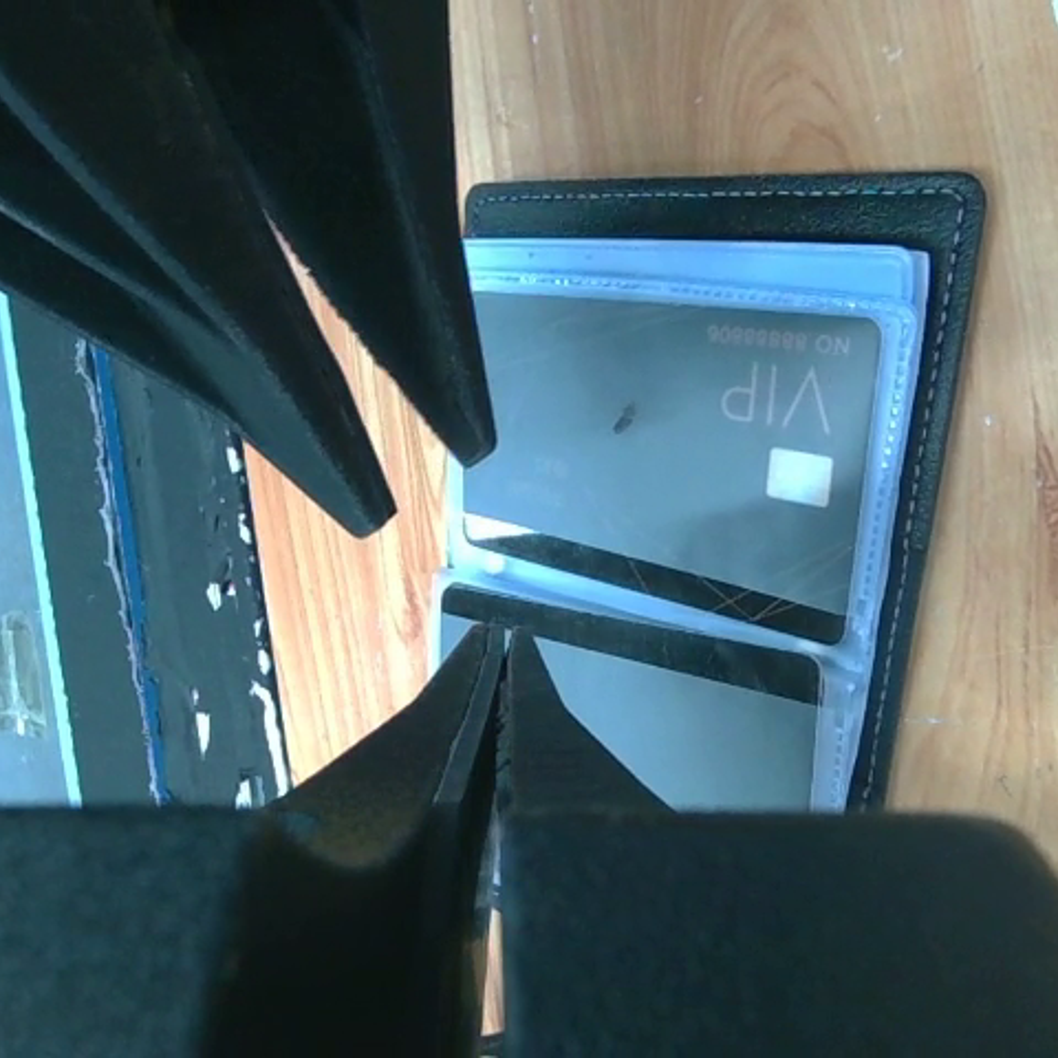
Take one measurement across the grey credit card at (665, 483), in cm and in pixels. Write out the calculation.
Physical span ≈ 5.3 cm
Endpoints: (656, 596), (680, 304)
Span in the image = √((680 - 656)² + (596 - 304)²) = 293 px
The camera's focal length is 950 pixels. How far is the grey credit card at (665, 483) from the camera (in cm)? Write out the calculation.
Distance from the camera = focal length · physical span / span in the image = 950 · 5.3 / 293 = 17.2 cm
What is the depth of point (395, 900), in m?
0.05
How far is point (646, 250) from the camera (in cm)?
16.9
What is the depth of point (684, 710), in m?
0.17
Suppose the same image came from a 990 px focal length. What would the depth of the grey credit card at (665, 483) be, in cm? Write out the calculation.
Distance from the camera = focal length · physical span / span in the image = 990 · 5.3 / 293 = 17.9 cm
